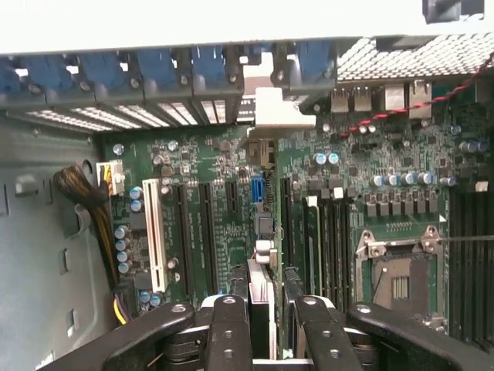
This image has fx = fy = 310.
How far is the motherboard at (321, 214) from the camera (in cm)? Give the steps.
Physical span ≈ 30.8 cm
Edge pixels: (113, 214), (487, 214)
Apparent span = 487 - 113 = 374 px
Distance from the camera = focal length * physical span / apparent span = 310 * 30.8 / 374 = 25.5 cm
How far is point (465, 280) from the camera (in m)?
0.257
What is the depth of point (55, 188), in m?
0.177
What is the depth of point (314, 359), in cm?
7.3
